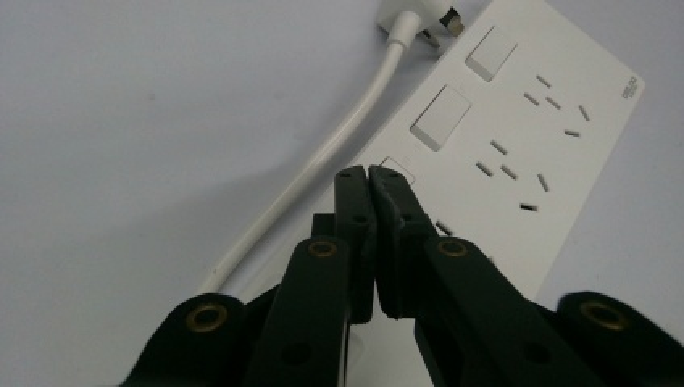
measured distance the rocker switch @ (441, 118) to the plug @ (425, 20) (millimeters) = 51
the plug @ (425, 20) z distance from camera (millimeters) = 157
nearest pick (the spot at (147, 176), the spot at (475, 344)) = spot at (475, 344)
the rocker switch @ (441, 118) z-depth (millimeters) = 141
